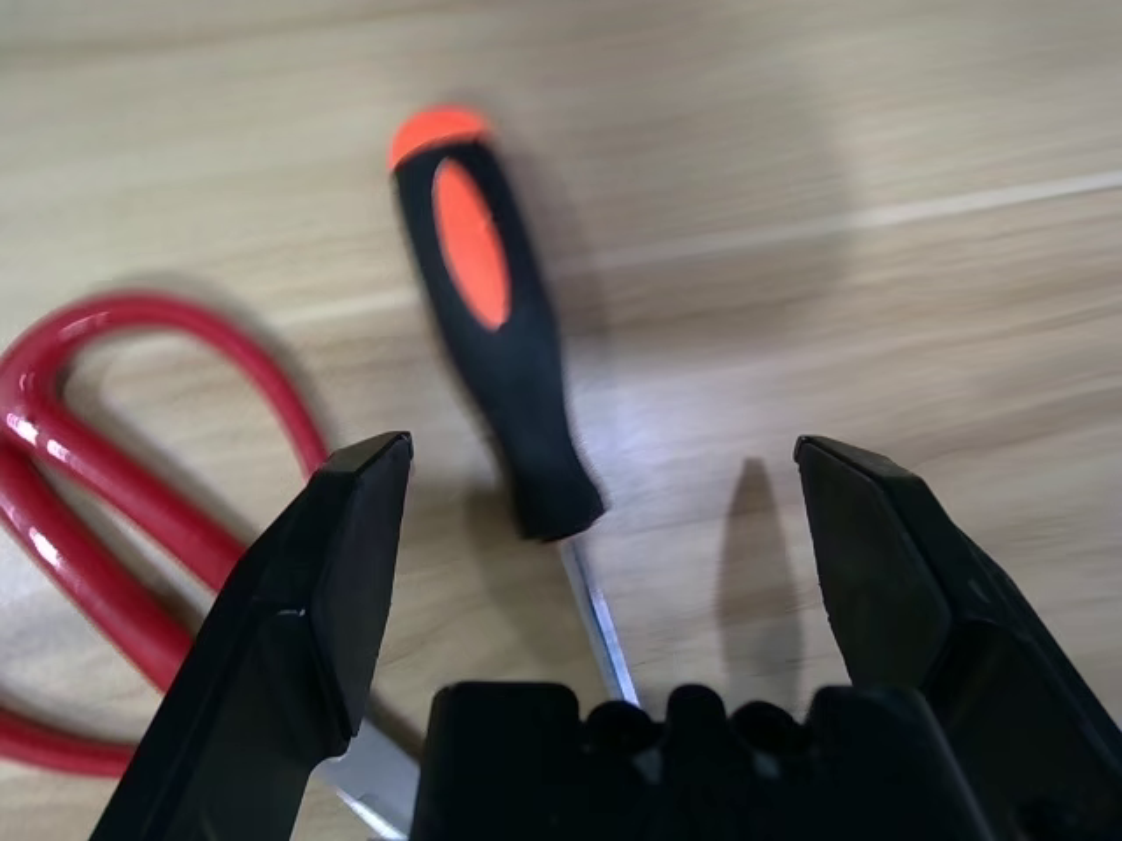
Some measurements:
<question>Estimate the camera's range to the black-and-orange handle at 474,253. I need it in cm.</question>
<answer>About 13 centimetres.</answer>
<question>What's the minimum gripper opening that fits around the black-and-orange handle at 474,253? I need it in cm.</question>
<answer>About 2 centimetres.</answer>
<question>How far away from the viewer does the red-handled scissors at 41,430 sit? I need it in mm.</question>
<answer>About 137 millimetres.</answer>
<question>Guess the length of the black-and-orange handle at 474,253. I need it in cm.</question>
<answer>About 9 centimetres.</answer>
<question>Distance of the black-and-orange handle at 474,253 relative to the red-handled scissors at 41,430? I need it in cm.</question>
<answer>About 9 centimetres.</answer>
